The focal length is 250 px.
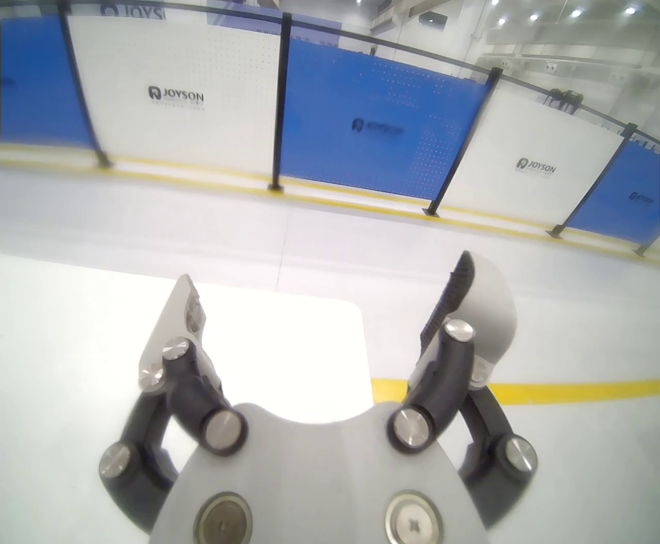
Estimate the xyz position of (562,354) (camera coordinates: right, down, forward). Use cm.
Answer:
(131.9, 52.2, 130.4)

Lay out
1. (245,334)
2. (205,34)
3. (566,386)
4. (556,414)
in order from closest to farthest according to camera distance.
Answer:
(245,334)
(556,414)
(566,386)
(205,34)

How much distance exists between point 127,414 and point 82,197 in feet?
6.818

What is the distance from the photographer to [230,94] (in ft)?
5.657

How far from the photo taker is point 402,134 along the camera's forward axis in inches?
75.52

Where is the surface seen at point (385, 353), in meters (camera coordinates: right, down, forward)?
(0.275, 0.429, 1.149)

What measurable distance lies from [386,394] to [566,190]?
8.735ft

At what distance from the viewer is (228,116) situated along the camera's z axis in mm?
1820

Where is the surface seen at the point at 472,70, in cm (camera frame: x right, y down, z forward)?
(103.2, -135.2, 167.8)

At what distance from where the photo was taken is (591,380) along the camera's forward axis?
3.951 ft

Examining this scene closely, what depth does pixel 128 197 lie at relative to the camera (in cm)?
171.3

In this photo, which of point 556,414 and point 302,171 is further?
point 302,171

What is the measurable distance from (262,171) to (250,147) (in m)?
0.210

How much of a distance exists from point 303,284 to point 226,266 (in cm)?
44.9

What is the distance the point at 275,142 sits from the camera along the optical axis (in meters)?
1.944

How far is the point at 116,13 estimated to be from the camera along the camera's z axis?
1380 mm

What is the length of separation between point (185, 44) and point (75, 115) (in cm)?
111.1

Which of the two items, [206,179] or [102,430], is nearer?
[102,430]

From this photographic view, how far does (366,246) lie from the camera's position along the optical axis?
172.7cm

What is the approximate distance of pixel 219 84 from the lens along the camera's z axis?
168.5 centimetres

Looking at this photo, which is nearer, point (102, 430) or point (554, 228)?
point (102, 430)

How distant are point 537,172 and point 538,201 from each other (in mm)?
330

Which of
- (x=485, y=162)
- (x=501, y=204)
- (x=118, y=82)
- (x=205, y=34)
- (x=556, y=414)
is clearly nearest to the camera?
(x=556, y=414)
